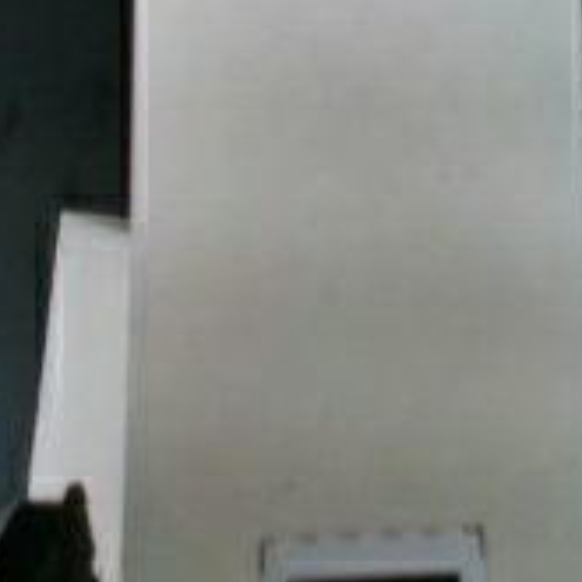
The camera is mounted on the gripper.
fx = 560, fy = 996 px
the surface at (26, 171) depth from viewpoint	24 centimeters
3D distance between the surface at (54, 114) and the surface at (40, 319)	5 centimeters
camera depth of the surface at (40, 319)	24 centimeters
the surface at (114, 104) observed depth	24 centimeters
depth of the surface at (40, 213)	24 centimeters
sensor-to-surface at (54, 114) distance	24 centimeters
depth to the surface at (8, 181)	24 centimeters
